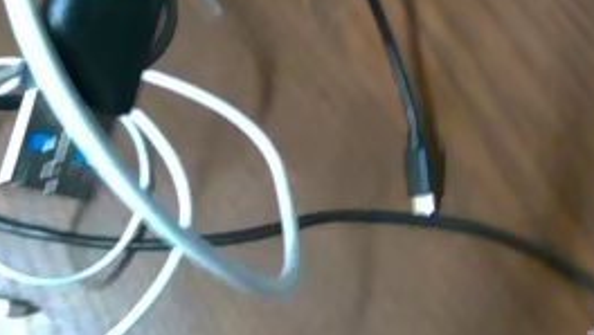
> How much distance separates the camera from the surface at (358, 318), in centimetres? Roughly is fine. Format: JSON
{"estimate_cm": 28}
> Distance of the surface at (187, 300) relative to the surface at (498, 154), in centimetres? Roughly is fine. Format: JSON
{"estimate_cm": 13}
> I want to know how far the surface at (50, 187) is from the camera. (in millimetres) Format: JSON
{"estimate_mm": 287}
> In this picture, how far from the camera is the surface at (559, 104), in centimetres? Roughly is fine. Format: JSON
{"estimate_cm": 30}
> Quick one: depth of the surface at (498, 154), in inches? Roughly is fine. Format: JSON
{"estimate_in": 11}
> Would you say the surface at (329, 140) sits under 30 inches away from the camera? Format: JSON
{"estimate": true}
